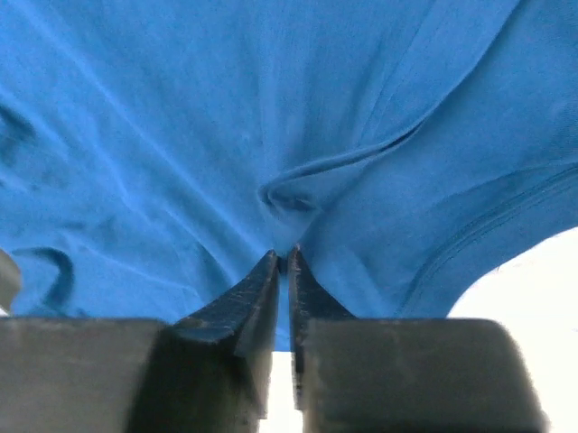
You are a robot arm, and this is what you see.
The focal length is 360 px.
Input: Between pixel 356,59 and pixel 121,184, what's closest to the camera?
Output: pixel 356,59
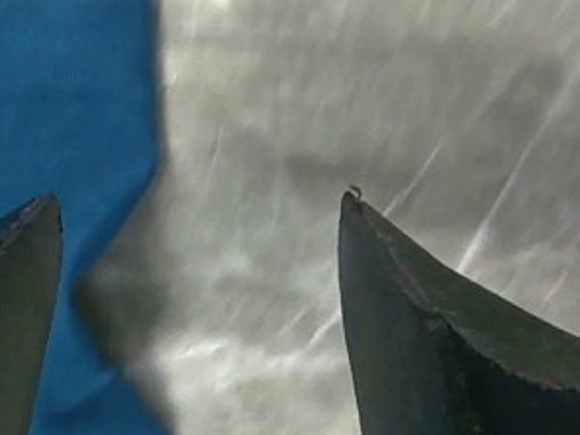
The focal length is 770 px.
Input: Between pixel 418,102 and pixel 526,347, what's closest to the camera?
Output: pixel 526,347
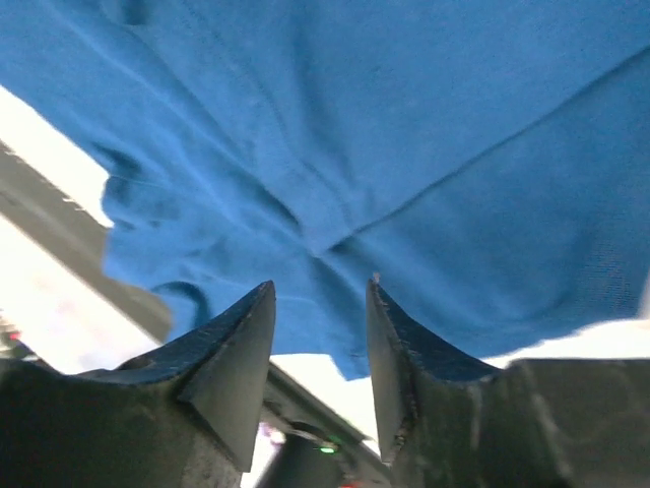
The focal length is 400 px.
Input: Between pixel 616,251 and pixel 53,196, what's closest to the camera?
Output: pixel 616,251
